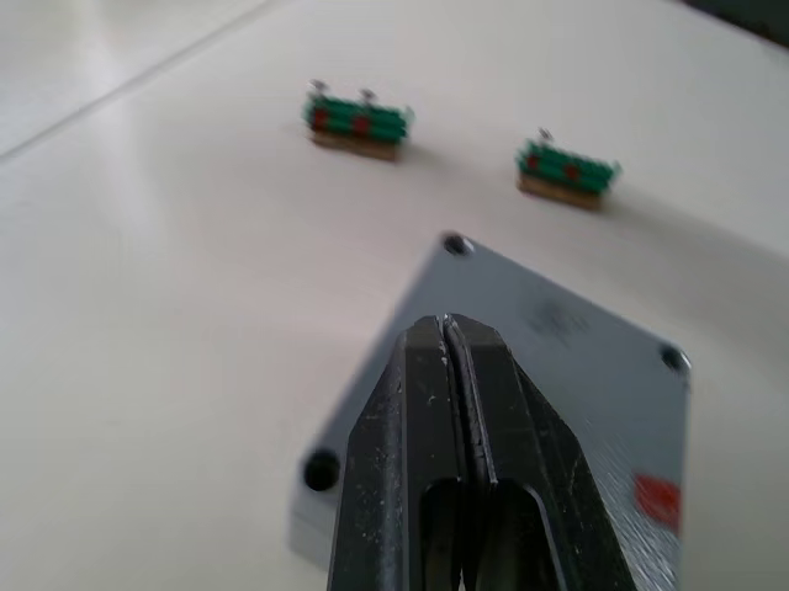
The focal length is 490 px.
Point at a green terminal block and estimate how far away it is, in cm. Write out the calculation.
Position in the image: (557, 175)
Edges: (518, 154), (604, 192)
Size in the image = √((604 − 518)² + (192 − 154)²) = 94 px
Actual size ≈ 4.7 cm
Depth = focal length × actual size / size in the image = 490 × 4.7 / 94 = 24.5 cm
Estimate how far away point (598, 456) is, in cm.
10.6
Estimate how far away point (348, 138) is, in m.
0.231
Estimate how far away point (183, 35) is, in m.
0.258
